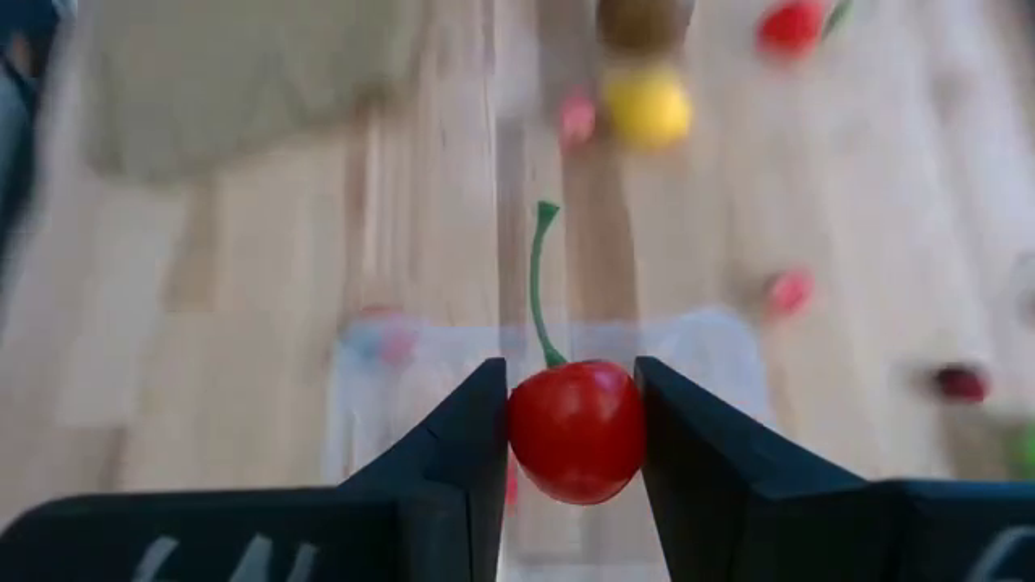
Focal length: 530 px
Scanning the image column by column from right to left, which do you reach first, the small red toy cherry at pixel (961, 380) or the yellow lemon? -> The small red toy cherry
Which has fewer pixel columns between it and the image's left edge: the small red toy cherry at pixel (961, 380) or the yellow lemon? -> The yellow lemon
